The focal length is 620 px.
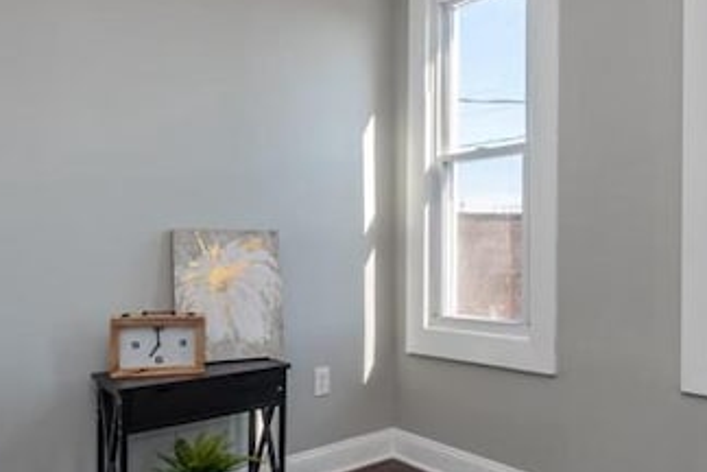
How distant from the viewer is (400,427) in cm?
323

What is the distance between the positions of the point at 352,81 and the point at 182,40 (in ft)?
2.87

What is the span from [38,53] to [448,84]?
1794mm

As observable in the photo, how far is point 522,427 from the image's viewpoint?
259 centimetres

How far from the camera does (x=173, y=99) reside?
2.57 meters

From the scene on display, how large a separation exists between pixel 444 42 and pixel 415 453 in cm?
210

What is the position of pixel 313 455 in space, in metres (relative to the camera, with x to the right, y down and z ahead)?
(-0.18, 1.04, 2.94)

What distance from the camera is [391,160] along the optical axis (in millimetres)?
3298

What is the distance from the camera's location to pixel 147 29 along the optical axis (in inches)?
98.8

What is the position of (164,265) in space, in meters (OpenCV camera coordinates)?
(-0.73, 0.12, 2.54)

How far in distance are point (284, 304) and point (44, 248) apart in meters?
1.00

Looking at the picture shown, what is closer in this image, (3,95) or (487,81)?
(3,95)

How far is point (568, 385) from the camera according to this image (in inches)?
95.2

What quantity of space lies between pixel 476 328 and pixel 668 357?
956mm

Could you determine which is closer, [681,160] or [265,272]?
[681,160]

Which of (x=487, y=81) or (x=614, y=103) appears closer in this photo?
(x=614, y=103)

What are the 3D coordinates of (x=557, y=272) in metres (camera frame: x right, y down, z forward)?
(0.85, 0.15, 2.46)

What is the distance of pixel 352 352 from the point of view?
312cm

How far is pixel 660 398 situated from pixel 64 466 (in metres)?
2.15

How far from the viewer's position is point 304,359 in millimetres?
2941

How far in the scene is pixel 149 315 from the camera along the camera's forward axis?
236cm
